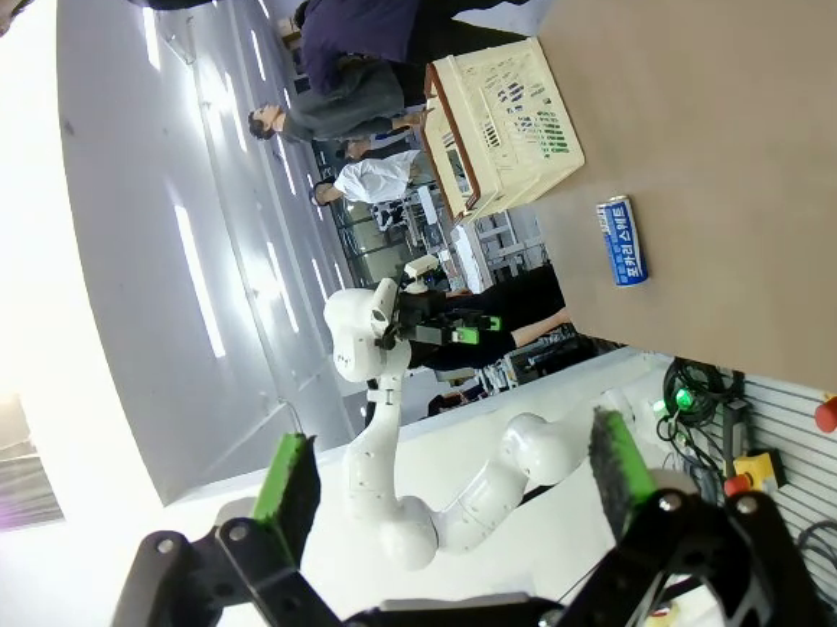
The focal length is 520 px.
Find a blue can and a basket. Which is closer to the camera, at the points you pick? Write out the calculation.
Blue can: pixel (616, 222), depth ≈ 75.5 cm
Basket: pixel (501, 143), depth ≈ 84.6 cm
Comparison: 75.5 < 84.6
Answer: blue can
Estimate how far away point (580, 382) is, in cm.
207.9
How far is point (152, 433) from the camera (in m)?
2.06
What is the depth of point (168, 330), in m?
2.53
